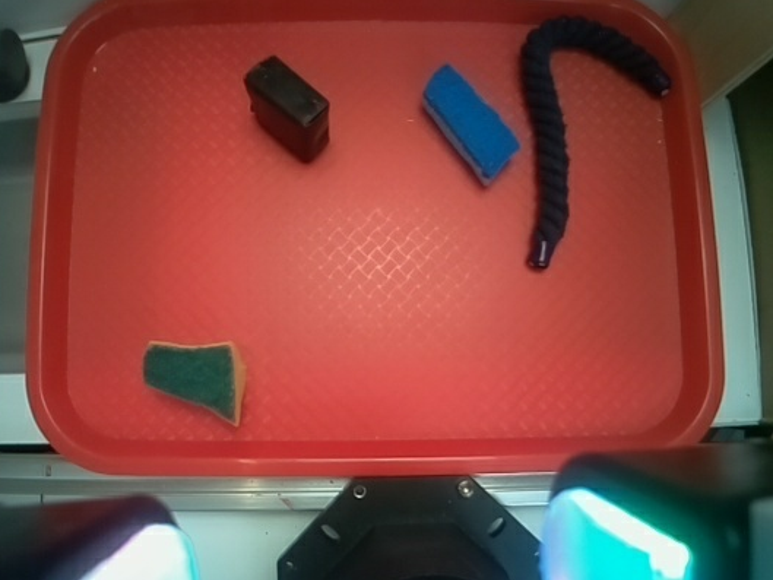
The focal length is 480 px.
Query: Please, the length of the blue sponge seen at (468, 123)? Give it in millimeters. Digits only.
Result: 72
Query: need width of the blue sponge seen at (468, 123)
Give it in millimeters. Digits only.
Result: 33
Query: How long is the black box seen at (285, 105) please? Give it in millimeters. Digits only.
Result: 56
